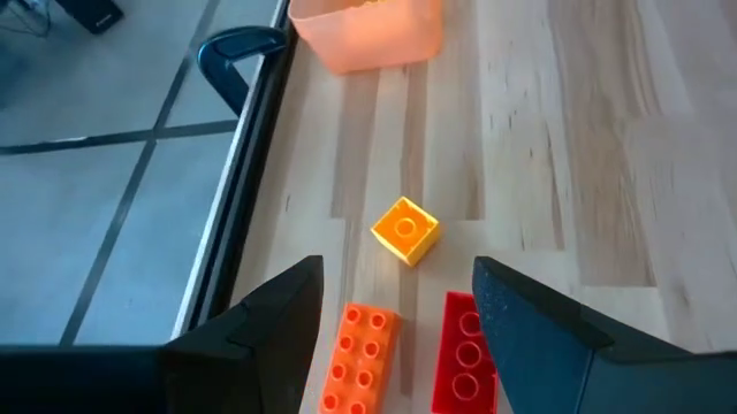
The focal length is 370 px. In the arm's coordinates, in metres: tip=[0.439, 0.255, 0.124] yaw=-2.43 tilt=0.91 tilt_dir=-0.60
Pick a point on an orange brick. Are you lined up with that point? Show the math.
Orange brick: at (359, 359)
Where the gripper would land if lowered straight down: (455, 342)
Error right in the image: about -0.055 m
Error up in the image: about -0.007 m
Image right, in the arm's axes = (cos(yaw), sin(yaw)) = (cos(-2.43), sin(-2.43)) = (-0.757, -0.653)
Image up, in the arm's axes = (-sin(yaw), cos(yaw)) = (0.653, -0.757)
Move = error right * image right + error up * image up = -0.055 * (-0.757, -0.653) + (-0.007) * (0.653, -0.757) = (0.037, 0.041) m
Target = tip + move = (0.439, 0.255) + (0.037, 0.041) = (0.476, 0.296) m
Length of the move = sqrt(0.037^2 + 0.041^2) = 0.055 m
Lined up (within 0.02 m)? 0.055 >= 0.02, so no
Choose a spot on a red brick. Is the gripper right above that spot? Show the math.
Red brick: at (464, 359)
Where the gripper would land if lowered straight down: (455, 342)
Error right in the image: about 0.004 m
Error up in the image: about -0.009 m
Image right, in the arm's axes = (cos(yaw), sin(yaw)) = (cos(-2.43), sin(-2.43)) = (-0.757, -0.653)
Image up, in the arm's axes = (-sin(yaw), cos(yaw)) = (0.653, -0.757)
Move = error right * image right + error up * image up = 0.004 * (-0.757, -0.653) + (-0.009) * (0.653, -0.757) = (-0.009, 0.004) m
Target = tip + move = (0.439, 0.255) + (-0.009, 0.004) = (0.430, 0.259) m
Length of the move = sqrt((-0.009)^2 + 0.004^2) = 0.010 m
Lined up (within 0.02 m)? 0.010 < 0.02, so yes
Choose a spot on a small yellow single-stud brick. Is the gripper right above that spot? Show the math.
Small yellow single-stud brick: at (404, 228)
Where the gripper would land if lowered straight down: (455, 342)
Error right in the image: about -0.024 m
Error up in the image: about 0.072 m
Image right, in the arm's axes = (cos(yaw), sin(yaw)) = (cos(-2.43), sin(-2.43)) = (-0.757, -0.653)
Image up, in the arm's axes = (-sin(yaw), cos(yaw)) = (0.653, -0.757)
Move = error right * image right + error up * image up = -0.024 * (-0.757, -0.653) + 0.072 * (0.653, -0.757) = (0.065, -0.039) m
Target = tip + move = (0.439, 0.255) + (0.065, -0.039) = (0.504, 0.216) m
Length of the move = sqrt(0.065^2 + (-0.039)^2) = 0.076 m
Lined up (within 0.02 m)? 0.076 >= 0.02, so no
